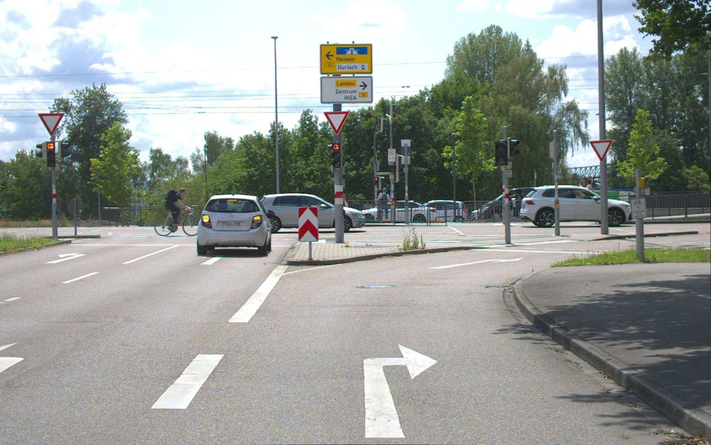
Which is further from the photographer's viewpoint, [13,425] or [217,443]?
[13,425]

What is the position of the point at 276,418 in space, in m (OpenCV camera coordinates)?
(-0.52, 1.35, 8.58)

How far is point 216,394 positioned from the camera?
958cm

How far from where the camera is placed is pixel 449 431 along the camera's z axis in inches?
324

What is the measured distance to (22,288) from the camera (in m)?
19.8

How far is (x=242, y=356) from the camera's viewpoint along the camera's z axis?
38.5 feet

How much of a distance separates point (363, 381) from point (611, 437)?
2752 millimetres

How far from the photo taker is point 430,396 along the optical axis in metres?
9.53

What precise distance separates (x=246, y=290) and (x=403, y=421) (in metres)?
11.2

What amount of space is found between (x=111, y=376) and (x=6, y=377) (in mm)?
858

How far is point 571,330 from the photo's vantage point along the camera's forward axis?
1335cm

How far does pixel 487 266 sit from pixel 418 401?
17.1m

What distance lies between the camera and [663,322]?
44.2 ft

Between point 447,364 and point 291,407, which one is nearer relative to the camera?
point 291,407

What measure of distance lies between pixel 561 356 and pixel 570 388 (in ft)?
6.41

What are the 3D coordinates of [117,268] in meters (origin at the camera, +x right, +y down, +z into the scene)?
(-4.59, 0.98, 24.76)

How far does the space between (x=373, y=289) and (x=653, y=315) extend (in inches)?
259

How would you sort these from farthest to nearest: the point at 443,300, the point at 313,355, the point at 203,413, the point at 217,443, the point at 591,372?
the point at 443,300
the point at 313,355
the point at 591,372
the point at 203,413
the point at 217,443

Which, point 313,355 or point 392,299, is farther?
point 392,299

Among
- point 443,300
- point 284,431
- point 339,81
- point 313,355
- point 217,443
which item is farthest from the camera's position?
point 339,81

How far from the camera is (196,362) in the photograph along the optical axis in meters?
11.4

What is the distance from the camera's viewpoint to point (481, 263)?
27.5 meters

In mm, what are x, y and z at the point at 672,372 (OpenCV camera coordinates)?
(2533, 1214, 10074)
